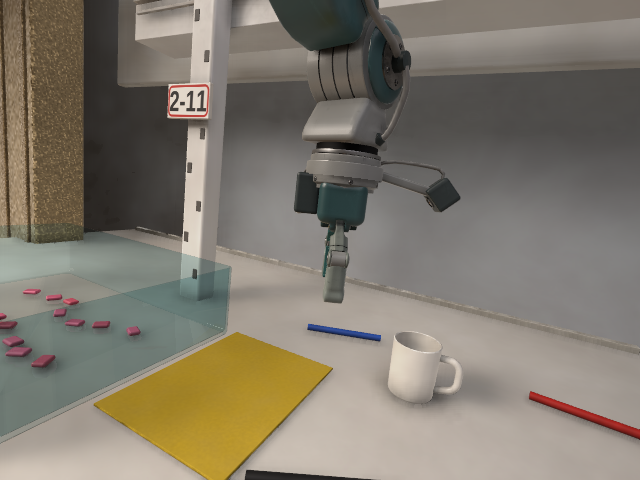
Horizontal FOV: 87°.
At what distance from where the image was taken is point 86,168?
2117mm

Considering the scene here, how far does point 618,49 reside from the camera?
26.81 inches

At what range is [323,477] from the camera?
1.163 ft

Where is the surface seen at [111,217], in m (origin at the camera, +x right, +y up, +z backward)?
(-1.276, 0.138, -2.047)

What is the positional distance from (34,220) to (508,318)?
5.156 feet

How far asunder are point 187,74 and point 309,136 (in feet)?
3.79

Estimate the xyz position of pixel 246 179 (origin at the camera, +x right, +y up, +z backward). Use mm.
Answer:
(-342, 282, -1558)

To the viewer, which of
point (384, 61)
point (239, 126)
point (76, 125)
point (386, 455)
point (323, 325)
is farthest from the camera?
point (239, 126)

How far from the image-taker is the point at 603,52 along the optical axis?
2.270 ft

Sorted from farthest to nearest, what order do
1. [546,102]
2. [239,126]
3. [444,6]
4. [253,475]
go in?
[239,126] → [546,102] → [444,6] → [253,475]

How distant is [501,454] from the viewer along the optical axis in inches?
17.15

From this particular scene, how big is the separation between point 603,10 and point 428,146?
643mm

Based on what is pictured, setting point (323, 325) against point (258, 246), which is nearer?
point (323, 325)

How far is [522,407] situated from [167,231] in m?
1.77

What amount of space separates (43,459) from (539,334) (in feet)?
3.31

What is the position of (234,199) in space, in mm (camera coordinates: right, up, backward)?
(-409, 194, -1601)

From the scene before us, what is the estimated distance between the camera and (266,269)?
119.7 centimetres

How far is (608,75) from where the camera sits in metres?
0.95

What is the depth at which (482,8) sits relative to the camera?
1.906 feet

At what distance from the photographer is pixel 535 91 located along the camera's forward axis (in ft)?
3.38

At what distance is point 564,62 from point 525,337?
0.64 metres

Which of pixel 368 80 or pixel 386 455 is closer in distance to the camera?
pixel 368 80
